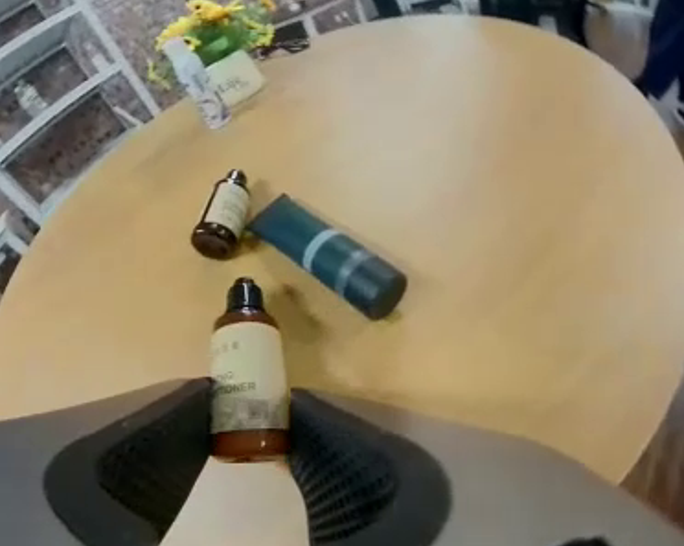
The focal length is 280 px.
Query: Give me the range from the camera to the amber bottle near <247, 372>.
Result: around 10.1 cm
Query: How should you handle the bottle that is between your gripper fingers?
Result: Hold it upright with a gentle but firm grip around its body so that it doesn't slip or get squashed.
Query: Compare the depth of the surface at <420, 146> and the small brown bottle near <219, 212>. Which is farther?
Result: the surface at <420, 146>
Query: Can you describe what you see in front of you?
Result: I see a round, light wooden table with a few toiletry-style containers on it, including brown bottles with pale labels and a dark tube lying on its side. One of the bottles is between my gripper fingers. At the far edge there are flowers and a pale container, with shelves and a brick wall behind.
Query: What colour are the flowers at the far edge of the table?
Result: The flowers are yellow.
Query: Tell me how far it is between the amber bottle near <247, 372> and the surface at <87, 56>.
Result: around 247.8 cm
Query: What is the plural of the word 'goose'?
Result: Geese
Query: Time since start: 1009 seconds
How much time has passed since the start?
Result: 1009 seconds have passed since the start.
